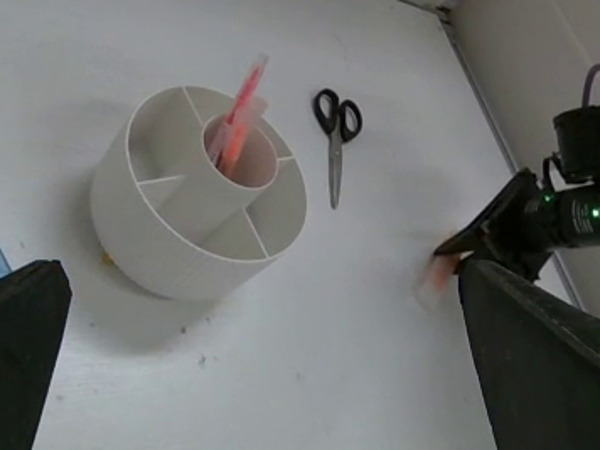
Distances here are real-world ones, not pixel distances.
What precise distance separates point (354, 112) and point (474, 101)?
287mm

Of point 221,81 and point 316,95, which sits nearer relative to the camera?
point 221,81

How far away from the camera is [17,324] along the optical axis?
12.2 centimetres

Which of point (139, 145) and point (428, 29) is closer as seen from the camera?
point (139, 145)

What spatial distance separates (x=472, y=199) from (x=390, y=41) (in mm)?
251

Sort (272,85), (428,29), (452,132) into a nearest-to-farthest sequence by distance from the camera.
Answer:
1. (272,85)
2. (452,132)
3. (428,29)

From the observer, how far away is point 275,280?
1.881ft

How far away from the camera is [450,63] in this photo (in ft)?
3.217

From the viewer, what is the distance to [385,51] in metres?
0.880

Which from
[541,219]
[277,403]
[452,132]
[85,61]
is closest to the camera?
[277,403]

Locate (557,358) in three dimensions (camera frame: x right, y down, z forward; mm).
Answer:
(39, 20, 100)

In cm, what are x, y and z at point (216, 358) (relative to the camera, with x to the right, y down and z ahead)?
(-6.3, 10.0, 50.2)

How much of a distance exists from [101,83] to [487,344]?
50.0cm

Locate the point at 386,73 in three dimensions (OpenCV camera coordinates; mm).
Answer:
(113, -198, 856)

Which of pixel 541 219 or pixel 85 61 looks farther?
pixel 541 219

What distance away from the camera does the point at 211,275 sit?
44.7 centimetres

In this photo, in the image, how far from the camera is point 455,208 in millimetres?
797

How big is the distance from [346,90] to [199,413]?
444mm

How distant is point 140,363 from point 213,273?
86 millimetres

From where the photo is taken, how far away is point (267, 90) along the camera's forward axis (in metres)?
0.692

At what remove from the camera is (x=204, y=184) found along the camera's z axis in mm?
440

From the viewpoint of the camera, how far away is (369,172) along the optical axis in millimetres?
729

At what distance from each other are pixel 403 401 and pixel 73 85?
397 mm
